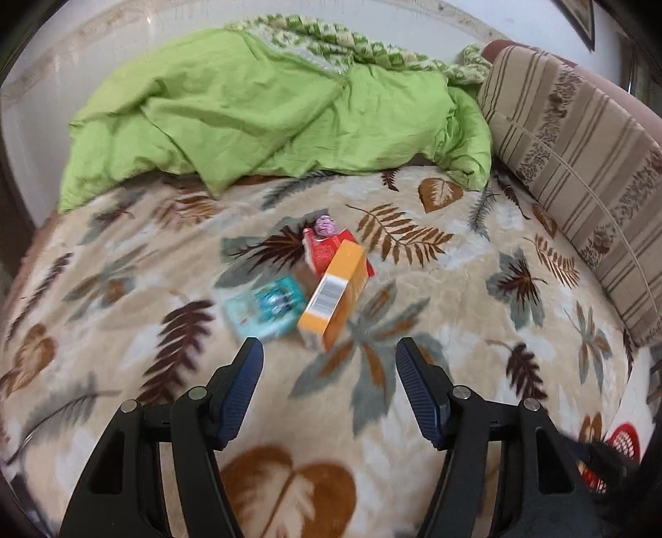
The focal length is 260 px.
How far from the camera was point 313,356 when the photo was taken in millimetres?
232

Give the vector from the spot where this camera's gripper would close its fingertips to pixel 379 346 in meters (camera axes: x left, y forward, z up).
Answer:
(-0.049, 0.113, -0.035)

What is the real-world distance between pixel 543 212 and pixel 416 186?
395mm

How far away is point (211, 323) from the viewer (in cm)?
23.8

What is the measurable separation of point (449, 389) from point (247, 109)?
0.453m

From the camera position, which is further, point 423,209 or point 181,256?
point 423,209

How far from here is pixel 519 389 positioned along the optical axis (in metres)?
0.203

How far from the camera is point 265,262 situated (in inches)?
11.79

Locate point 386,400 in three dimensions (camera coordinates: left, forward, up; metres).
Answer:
(-0.050, 0.205, -0.111)

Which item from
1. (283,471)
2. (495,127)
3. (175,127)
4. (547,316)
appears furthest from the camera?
(495,127)

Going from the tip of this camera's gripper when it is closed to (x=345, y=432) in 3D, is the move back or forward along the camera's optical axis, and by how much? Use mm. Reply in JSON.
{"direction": "forward", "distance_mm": 53}

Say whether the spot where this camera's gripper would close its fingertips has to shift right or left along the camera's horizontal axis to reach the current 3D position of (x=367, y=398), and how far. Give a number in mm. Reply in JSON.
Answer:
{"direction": "right", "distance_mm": 33}

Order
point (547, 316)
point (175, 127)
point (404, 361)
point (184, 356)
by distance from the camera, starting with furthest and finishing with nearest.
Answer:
point (175, 127), point (547, 316), point (184, 356), point (404, 361)

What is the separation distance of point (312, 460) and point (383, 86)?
0.658 m

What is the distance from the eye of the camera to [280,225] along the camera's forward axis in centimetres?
34.8

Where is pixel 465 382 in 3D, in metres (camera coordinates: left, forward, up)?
(-0.136, 0.214, -0.107)

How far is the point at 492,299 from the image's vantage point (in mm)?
289

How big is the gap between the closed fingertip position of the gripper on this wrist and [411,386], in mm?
51

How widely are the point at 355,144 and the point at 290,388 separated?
1.483 feet

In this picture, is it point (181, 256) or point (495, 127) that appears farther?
point (495, 127)

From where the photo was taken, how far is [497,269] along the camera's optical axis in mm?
326

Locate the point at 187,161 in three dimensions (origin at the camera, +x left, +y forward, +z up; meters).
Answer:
(0.235, 0.338, 0.188)

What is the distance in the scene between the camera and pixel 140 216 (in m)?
0.337

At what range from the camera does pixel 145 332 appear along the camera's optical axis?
216 millimetres

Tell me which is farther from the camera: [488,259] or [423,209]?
[423,209]

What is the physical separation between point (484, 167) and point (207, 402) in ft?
2.055

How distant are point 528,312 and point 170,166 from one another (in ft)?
1.963
